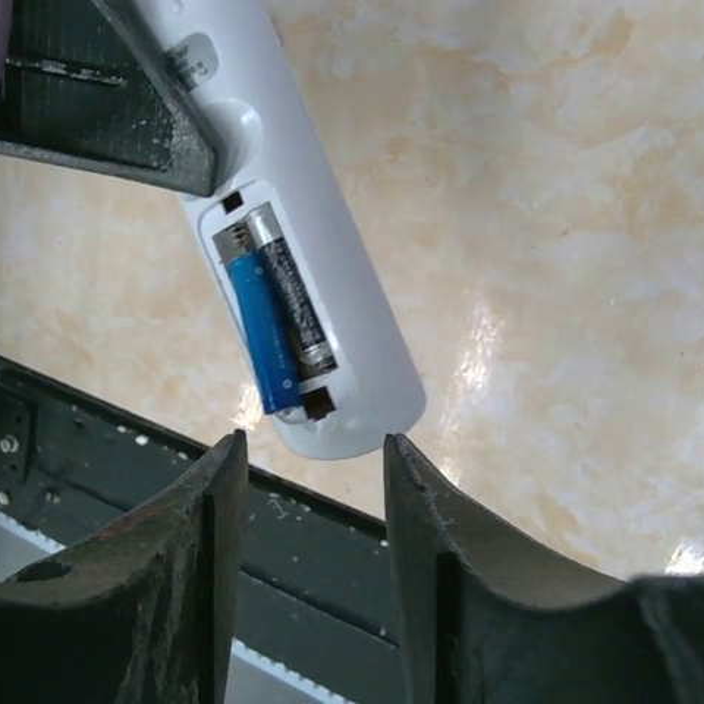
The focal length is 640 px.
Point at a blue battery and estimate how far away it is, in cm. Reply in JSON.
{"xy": [273, 360], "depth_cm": 16.1}
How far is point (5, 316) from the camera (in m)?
0.481
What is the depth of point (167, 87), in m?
0.153
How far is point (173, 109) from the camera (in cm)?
15.4
